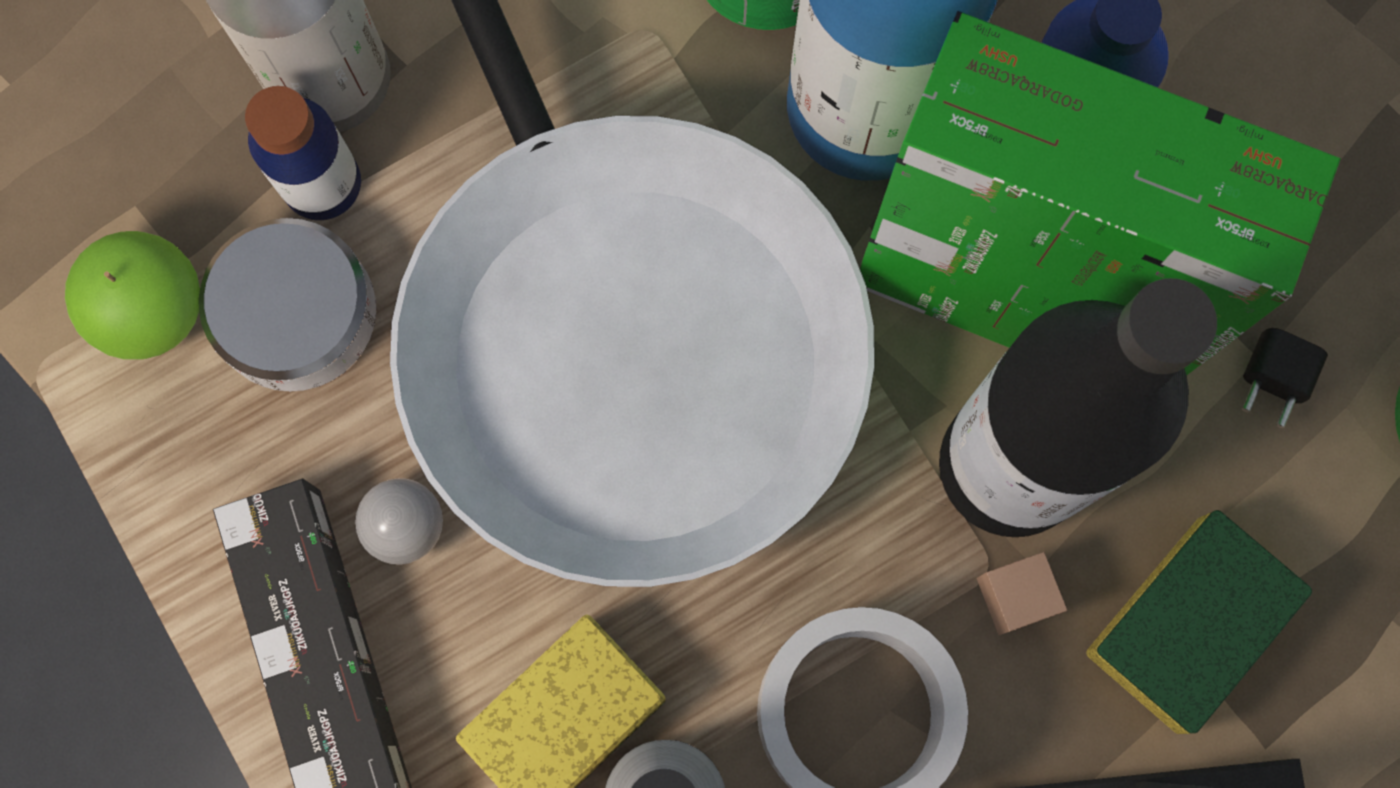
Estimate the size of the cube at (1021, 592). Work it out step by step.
Real size ≈ 3.5 cm
Opposite edges: (987, 605), (1055, 581)
Size in the image = √((1055 − 987)² + (605 − 581)²) = 72 px
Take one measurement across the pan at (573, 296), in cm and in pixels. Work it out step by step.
Real size ≈ 23.6 cm
Opposite edges: (408, 266), (873, 352)
Size in the image = √((873 − 408)² + (352 − 266)²) = 473 px
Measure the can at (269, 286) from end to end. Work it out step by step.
Real size ≈ 8.8 cm
Opposite edges: (226, 243), (349, 366)
Size in the image = √((349 − 226)² + (366 − 243)²) = 174 px
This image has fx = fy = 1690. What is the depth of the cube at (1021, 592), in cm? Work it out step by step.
Distance from the camera = focal length × real size ÷ size in the image = 1690 × 3.5 ÷ 72 = 82.2 cm
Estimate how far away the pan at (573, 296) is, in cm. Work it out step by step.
Distance from the camera = focal length × real size ÷ size in the image = 1690 × 23.6 ÷ 473 = 84.3 cm
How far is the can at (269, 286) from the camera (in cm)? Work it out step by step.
Distance from the camera = focal length × real size ÷ size in the image = 1690 × 8.8 ÷ 174 = 85.5 cm
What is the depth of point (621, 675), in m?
0.815
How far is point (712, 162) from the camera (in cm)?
87.3
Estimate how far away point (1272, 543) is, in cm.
86.5
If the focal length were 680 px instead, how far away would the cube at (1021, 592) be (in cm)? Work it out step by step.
Distance from the camera = focal length × real size ÷ size in the image = 680 × 3.5 ÷ 72 = 33.1 cm
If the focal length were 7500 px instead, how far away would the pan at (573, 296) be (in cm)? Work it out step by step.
Distance from the camera = focal length × real size ÷ size in the image = 7500 × 23.6 ÷ 473 = 374.2 cm
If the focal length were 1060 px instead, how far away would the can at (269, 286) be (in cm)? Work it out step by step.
Distance from the camera = focal length × real size ÷ size in the image = 1060 × 8.8 ÷ 174 = 53.6 cm
